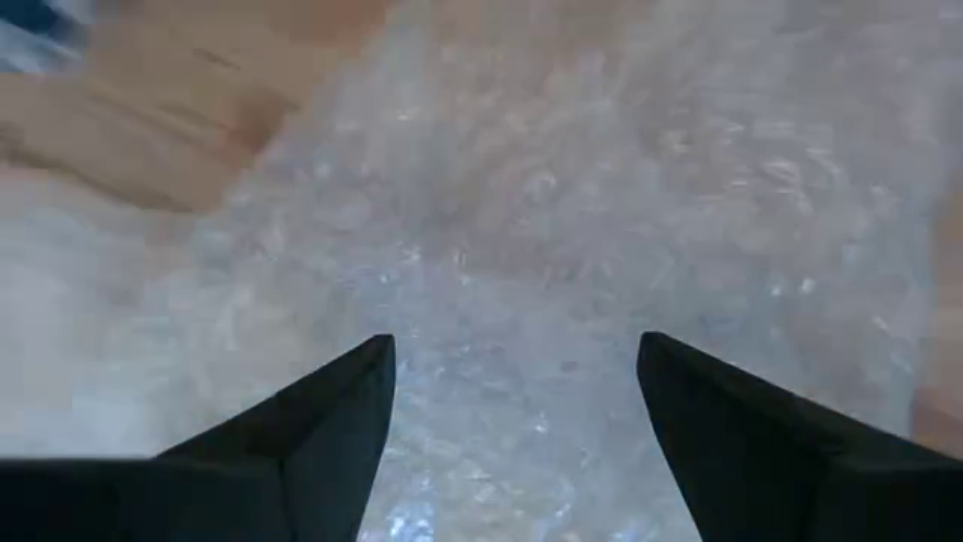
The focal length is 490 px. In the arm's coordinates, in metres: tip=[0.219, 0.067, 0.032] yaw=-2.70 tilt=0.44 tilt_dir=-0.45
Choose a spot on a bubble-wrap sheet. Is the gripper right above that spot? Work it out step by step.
Bubble-wrap sheet: pixel (580, 173)
Where the gripper would land: (548, 336)
Offset right in the picture ~ 0.008 m
Offset up in the picture ~ 0.046 m
Picture right, in the arm's axes = (cos(yaw), sin(yaw)) = (cos(-2.70), sin(-2.70)) = (-0.904, -0.427)
Picture up, in the arm's axes = (-sin(yaw), cos(yaw)) = (0.427, -0.904)
Move = offset right * picture right + offset up * picture up = 0.008 * (-0.904, -0.427) + 0.046 * (0.427, -0.904) = (0.012, -0.045) m
Target = tip + move = (0.219, 0.067) + (0.012, -0.045) = (0.231, 0.022) m
Length of the move = sqrt(0.012**2 + (-0.045)**2) = 0.047 m
Lined up (within 0.02 m)? 0.047 >= 0.02, so no
